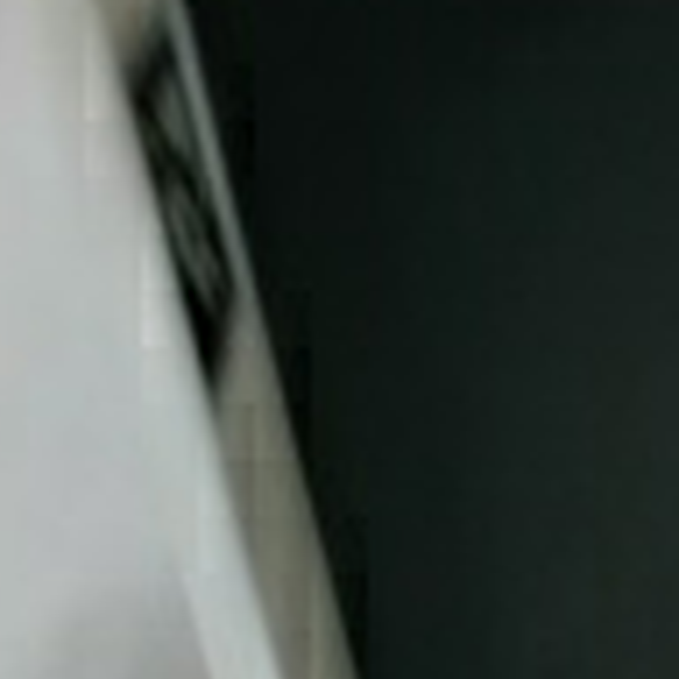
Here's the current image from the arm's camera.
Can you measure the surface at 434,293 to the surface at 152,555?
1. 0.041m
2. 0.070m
1.
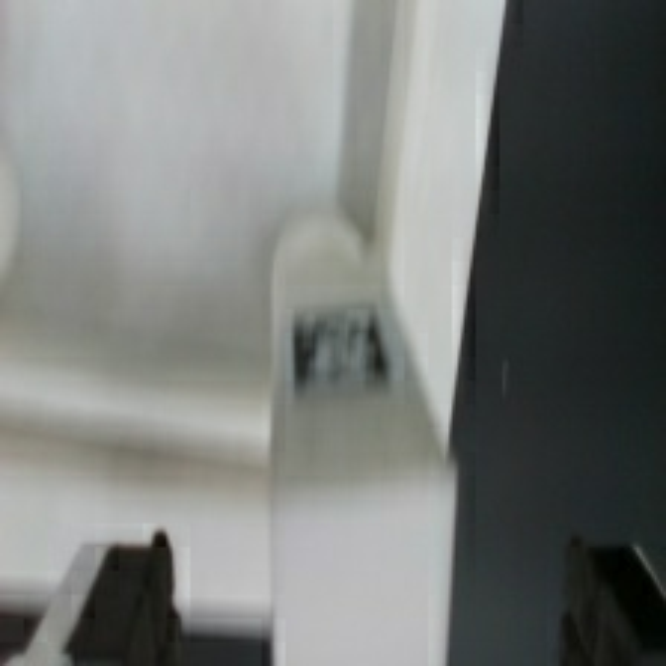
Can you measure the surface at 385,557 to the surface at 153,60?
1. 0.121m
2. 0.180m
1.
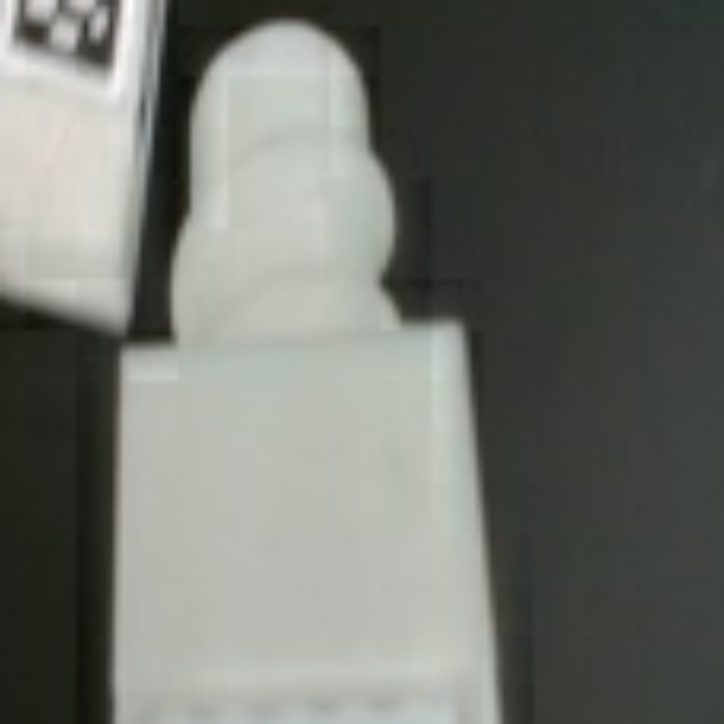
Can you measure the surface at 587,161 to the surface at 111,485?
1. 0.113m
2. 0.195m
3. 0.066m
1.
